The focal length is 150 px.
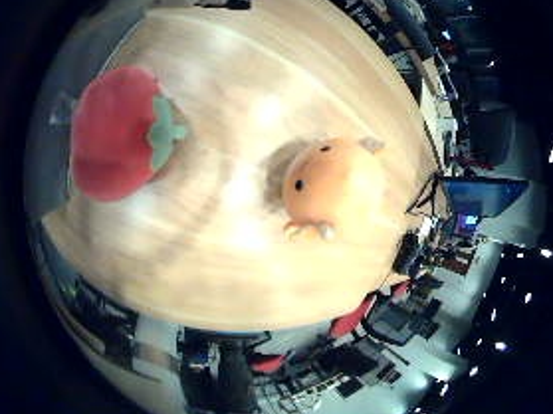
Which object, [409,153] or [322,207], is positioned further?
[409,153]

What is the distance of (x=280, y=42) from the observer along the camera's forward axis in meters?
0.136

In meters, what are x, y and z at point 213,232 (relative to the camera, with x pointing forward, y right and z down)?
(0.197, -0.084, 0.036)

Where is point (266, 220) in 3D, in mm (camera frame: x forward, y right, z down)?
(217, -14, 20)

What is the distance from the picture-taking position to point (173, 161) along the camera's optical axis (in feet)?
0.506

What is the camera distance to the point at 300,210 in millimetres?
134

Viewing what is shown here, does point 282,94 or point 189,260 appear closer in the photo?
point 282,94

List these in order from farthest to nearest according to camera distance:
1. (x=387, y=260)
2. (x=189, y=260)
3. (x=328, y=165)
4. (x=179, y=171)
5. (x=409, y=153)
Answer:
1. (x=387, y=260)
2. (x=409, y=153)
3. (x=189, y=260)
4. (x=179, y=171)
5. (x=328, y=165)

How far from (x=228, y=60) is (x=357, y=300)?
2.127 ft

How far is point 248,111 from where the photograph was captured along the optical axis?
0.163 m

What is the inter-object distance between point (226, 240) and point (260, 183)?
9.2 cm

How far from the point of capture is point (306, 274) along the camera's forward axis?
0.277 m

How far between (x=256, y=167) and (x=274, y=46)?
0.610 ft

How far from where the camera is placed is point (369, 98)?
21.5cm

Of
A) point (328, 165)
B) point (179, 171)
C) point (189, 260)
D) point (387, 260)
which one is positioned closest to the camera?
point (328, 165)

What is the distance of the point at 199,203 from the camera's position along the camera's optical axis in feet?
0.589

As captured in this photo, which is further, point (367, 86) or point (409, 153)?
point (409, 153)

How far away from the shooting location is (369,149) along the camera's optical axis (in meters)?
0.117

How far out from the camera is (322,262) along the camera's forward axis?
0.928 ft

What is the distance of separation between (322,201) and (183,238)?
18.1 centimetres

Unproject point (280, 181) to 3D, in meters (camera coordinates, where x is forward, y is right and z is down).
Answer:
(0.206, 0.005, -0.035)

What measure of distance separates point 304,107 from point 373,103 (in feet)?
0.598

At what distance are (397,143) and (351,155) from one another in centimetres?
31.7
